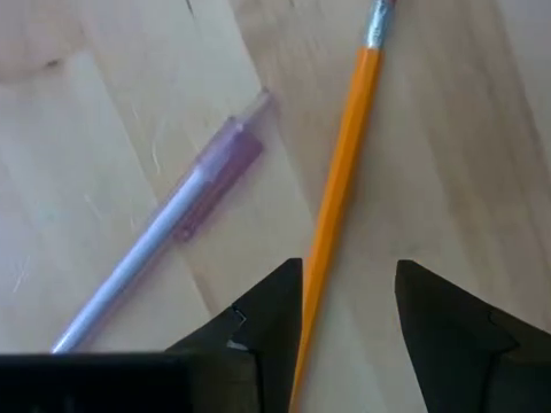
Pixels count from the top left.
<question>Toward which side of the frame must the orange pencil seen at [361, 98] be moved to get to the purple pen seen at [233, 149]? Say left or right.</question>
<answer>left</answer>
<question>Is it true that advancing the gripper 8 centimetres would make its fingertips undershoot the orange pencil seen at [361, 98]?</question>
<answer>No</answer>
